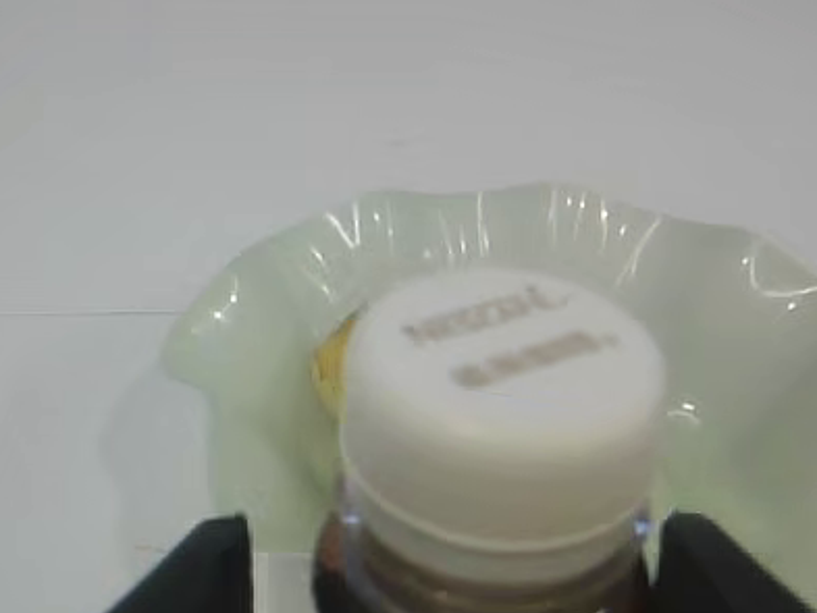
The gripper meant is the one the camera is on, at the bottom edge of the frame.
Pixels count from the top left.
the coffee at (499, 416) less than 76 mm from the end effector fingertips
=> Yes
